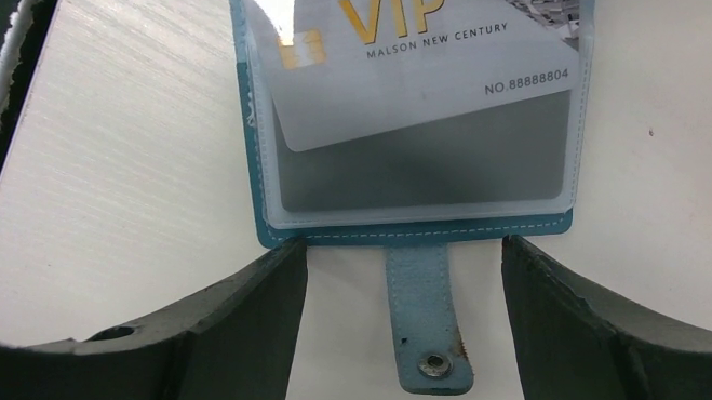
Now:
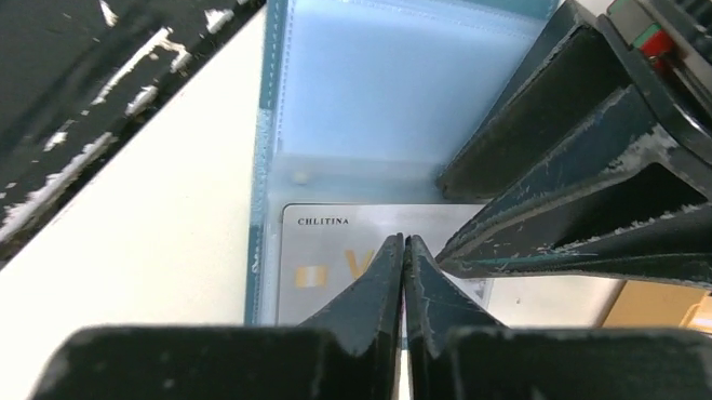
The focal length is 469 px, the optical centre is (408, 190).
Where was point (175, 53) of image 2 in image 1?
out of view
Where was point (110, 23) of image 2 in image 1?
out of view
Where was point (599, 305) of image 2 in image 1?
out of view
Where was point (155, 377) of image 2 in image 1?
on the gripper
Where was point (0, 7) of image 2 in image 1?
out of view
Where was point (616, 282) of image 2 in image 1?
out of view
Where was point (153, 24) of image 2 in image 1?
out of view
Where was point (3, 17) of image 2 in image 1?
out of view
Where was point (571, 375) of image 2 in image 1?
on the gripper
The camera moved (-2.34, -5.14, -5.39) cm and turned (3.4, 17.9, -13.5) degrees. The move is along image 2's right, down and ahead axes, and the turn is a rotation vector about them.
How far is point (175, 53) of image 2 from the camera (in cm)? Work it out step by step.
In image 1: out of view, so can't triangulate
Estimated depth ≈ 14.1 cm
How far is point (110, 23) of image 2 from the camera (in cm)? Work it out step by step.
In image 1: out of view, so can't triangulate
Estimated depth ≈ 13.2 cm
